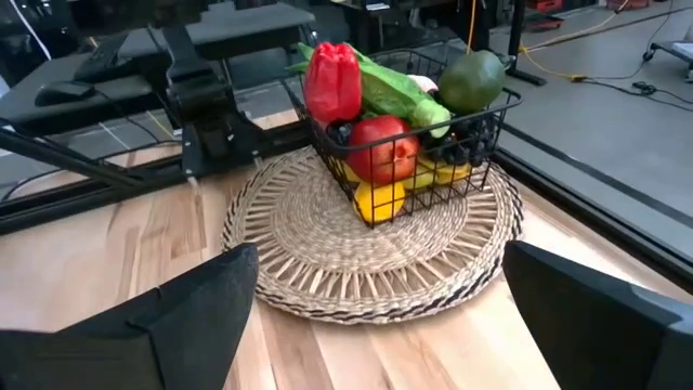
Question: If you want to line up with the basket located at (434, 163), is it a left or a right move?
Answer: right

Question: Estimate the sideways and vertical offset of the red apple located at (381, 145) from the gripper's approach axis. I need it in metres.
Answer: right: 0.017 m, down: 0.023 m

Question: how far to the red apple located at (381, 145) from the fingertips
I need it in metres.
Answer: ~0.256 m

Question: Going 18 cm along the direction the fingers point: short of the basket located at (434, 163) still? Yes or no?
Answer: yes

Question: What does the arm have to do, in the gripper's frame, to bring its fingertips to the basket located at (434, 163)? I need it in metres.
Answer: right: 0.084 m, down: 0.054 m, forward: 0.303 m

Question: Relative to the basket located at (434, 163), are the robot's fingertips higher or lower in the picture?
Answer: lower

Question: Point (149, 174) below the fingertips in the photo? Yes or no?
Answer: no

